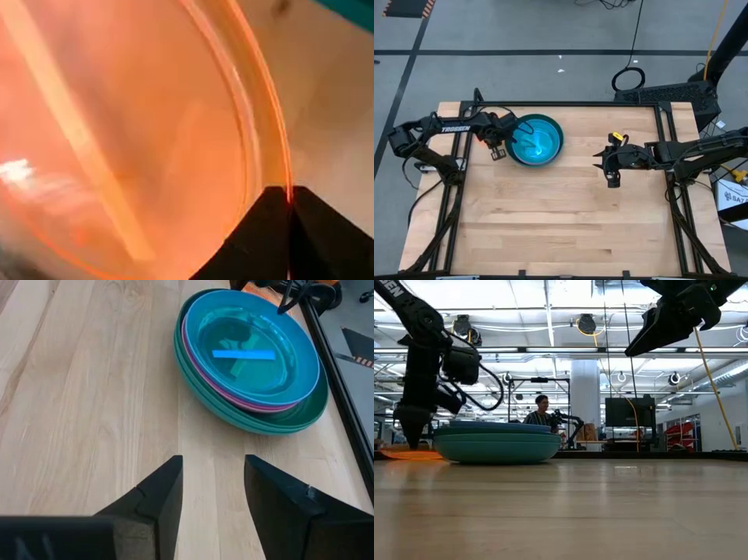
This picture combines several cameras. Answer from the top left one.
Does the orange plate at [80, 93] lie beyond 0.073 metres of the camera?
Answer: Yes
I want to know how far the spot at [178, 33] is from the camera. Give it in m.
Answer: Around 0.128 metres
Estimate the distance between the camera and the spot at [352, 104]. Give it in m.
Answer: Around 0.114 metres
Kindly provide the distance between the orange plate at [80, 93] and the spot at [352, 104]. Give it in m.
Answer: Around 0.084 metres
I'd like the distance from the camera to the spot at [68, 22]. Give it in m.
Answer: Around 0.139 metres
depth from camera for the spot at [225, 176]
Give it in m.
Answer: Around 0.135 metres
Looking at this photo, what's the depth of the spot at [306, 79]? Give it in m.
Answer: Around 0.117 metres
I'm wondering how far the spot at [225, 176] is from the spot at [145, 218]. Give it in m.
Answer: Around 0.033 metres
